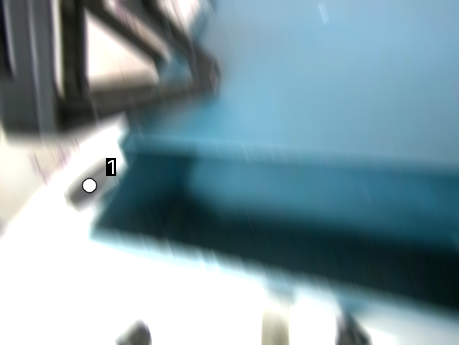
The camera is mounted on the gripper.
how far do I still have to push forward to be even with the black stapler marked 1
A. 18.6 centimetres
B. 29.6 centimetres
B
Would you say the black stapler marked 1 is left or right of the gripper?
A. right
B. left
B
